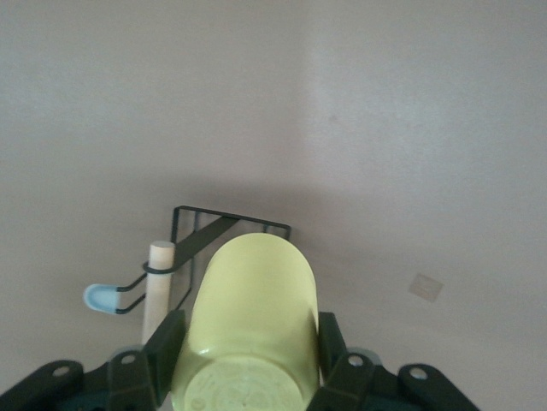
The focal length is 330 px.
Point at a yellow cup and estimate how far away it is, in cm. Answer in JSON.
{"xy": [248, 359], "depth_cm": 11.4}
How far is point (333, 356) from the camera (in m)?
0.118
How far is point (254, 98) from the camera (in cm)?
34.5
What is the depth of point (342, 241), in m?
0.353
